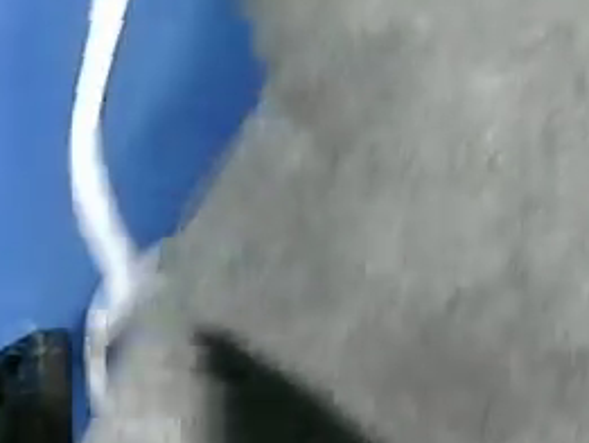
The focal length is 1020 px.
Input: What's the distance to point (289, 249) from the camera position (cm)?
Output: 21.4 cm
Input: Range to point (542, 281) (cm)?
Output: 22.6 cm
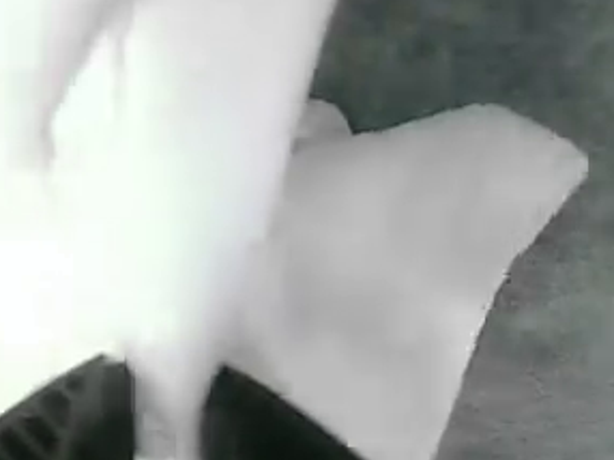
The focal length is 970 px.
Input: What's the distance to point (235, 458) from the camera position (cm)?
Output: 11.3 cm
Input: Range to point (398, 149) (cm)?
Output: 15.2 cm
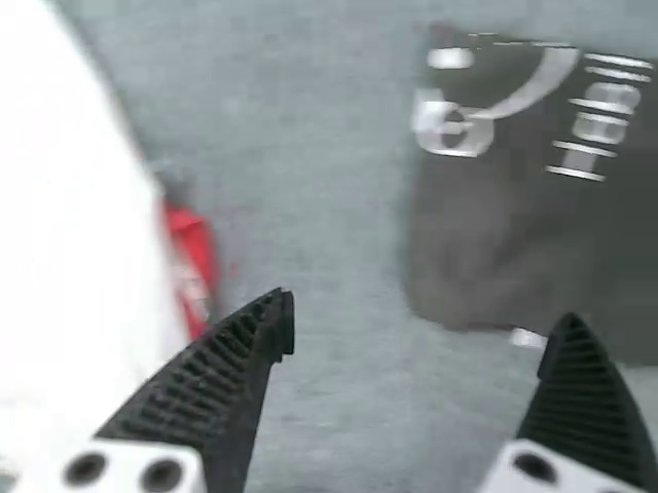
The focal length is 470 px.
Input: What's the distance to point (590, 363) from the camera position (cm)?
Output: 10.1 cm
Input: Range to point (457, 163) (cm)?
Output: 24.3 cm
